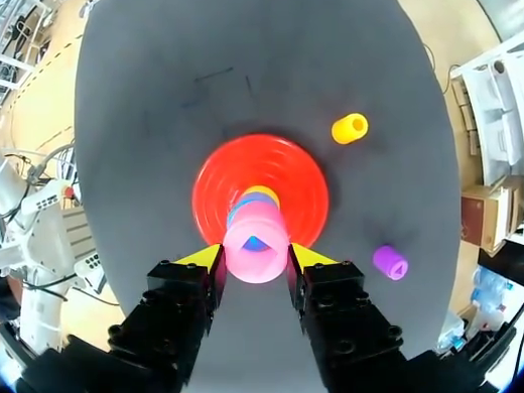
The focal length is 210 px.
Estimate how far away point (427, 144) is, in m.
0.26
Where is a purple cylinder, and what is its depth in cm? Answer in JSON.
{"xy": [390, 262], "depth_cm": 23.1}
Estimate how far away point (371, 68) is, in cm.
25.7
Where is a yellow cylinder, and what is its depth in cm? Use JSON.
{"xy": [348, 130], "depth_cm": 22.2}
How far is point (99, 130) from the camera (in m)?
0.28
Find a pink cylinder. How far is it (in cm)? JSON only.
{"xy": [256, 219], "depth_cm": 11.1}
